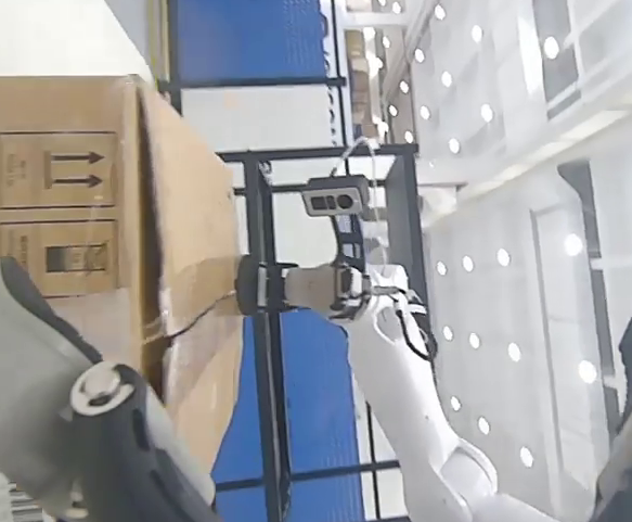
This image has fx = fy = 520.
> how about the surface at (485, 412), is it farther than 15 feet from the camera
Yes.
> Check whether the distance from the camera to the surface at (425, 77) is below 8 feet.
No.
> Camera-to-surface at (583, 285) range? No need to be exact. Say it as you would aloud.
Seventeen feet.
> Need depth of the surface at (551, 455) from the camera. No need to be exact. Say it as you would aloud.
Eighteen feet.
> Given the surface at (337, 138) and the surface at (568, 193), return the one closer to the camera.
The surface at (337, 138).
